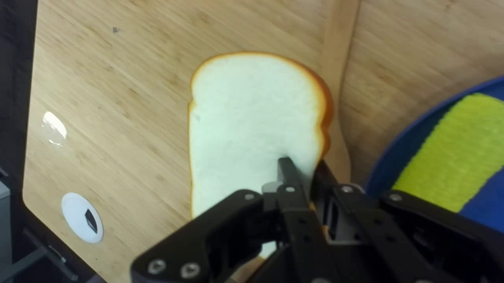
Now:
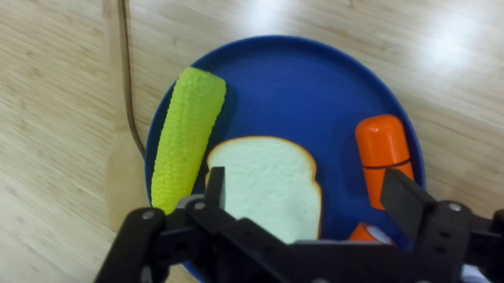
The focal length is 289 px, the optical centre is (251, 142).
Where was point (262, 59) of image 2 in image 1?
out of view
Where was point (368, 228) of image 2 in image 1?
out of view
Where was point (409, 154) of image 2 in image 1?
out of view
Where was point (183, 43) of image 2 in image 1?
[458, 20]
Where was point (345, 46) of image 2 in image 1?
out of view
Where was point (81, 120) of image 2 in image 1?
hidden
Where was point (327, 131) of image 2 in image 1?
out of view
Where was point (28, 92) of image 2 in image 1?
[188, 46]
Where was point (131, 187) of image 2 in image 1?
hidden
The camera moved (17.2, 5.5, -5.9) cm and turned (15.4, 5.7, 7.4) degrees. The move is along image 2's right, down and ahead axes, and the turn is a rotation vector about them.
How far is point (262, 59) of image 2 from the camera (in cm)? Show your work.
Match in image 1: out of view, so can't triangulate
Depth by eye ~ 25.4 cm
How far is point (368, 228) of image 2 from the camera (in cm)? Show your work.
Match in image 1: out of view, so can't triangulate
Depth by eye ~ 23.4 cm
